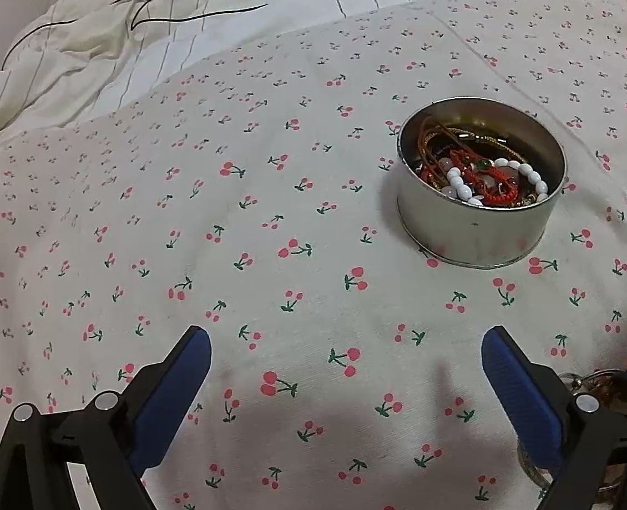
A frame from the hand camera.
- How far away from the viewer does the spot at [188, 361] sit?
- approximately 10 cm
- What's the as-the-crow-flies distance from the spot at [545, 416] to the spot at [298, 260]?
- approximately 15 cm
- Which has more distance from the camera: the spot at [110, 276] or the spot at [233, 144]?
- the spot at [233, 144]
